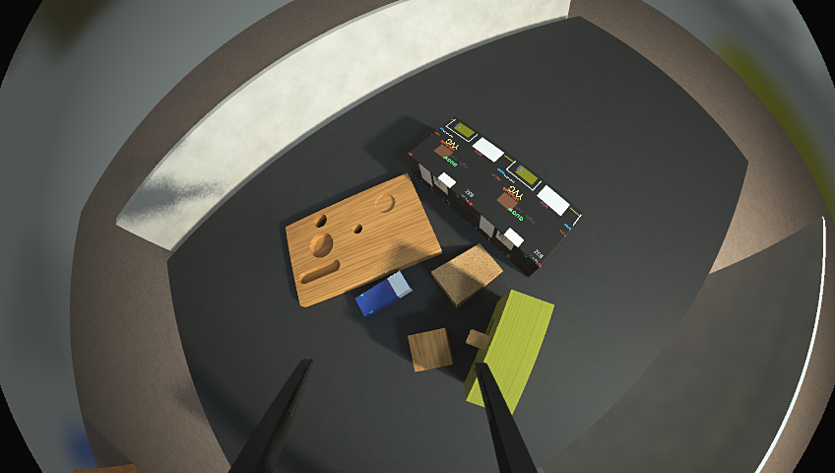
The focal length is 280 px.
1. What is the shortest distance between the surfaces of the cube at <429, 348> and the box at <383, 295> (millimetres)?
54 millimetres.
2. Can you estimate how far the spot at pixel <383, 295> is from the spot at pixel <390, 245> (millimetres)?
69 millimetres.
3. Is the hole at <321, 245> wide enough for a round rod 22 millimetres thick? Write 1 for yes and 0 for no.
1
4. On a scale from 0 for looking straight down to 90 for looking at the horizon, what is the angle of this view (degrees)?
22 deg.
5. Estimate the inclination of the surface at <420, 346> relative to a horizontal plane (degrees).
0 deg.
